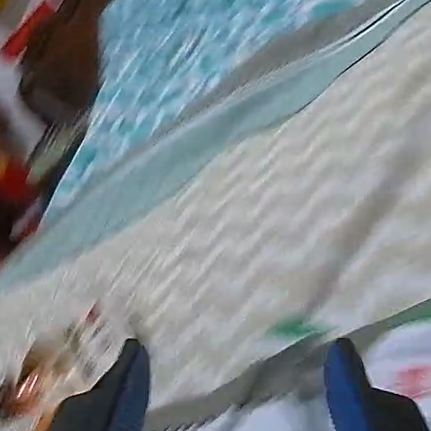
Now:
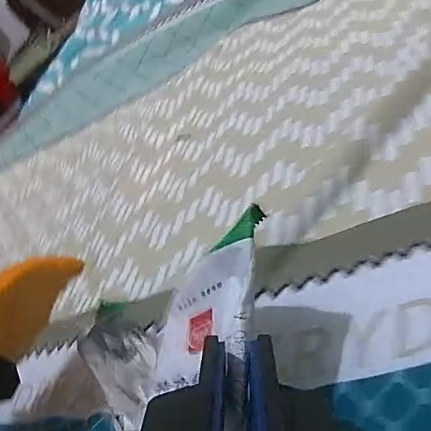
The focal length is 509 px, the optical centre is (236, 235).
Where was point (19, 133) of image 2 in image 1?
[40, 243]
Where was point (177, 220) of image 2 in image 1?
[185, 335]
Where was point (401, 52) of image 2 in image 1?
[365, 169]
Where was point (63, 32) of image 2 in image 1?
[76, 129]
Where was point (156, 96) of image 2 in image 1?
[160, 216]
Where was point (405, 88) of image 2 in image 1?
[366, 206]
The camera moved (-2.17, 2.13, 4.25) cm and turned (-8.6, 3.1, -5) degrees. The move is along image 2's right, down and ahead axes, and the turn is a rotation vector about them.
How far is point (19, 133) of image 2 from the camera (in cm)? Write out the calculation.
Match in image 1: (40, 243)
Lens distortion: too large to triangulate
Depth by eye: about 62.6 cm
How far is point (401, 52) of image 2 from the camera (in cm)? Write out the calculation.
Match in image 1: (365, 169)
Lens distortion: too large to triangulate
Depth by eye: about 24.0 cm
